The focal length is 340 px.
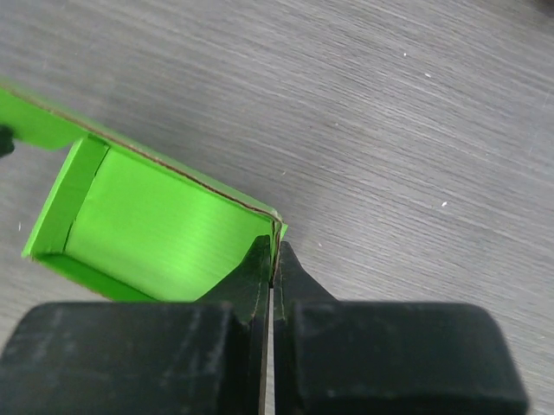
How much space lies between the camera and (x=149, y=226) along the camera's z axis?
0.21m

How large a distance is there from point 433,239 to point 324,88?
0.417ft

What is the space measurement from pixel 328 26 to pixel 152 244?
0.19 meters

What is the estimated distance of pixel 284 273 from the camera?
0.10 metres

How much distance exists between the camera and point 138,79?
22.0 centimetres

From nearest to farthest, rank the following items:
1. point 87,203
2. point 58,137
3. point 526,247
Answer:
point 58,137, point 87,203, point 526,247

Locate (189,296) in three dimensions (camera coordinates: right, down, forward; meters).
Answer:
(-0.056, 0.057, 0.214)

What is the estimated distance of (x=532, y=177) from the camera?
9.36 inches

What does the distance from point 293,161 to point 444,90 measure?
11.8 cm

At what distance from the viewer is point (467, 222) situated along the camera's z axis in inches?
9.17

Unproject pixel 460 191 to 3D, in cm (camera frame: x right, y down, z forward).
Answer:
(12.7, -1.1, 23.4)

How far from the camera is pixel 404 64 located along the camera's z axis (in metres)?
0.23

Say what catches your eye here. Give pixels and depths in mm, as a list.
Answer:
- paper box (157, 224): 212 mm

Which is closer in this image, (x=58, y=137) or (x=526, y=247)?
(x=58, y=137)

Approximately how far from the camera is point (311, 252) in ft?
0.74

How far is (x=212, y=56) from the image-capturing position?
224 millimetres

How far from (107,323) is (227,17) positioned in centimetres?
23.8
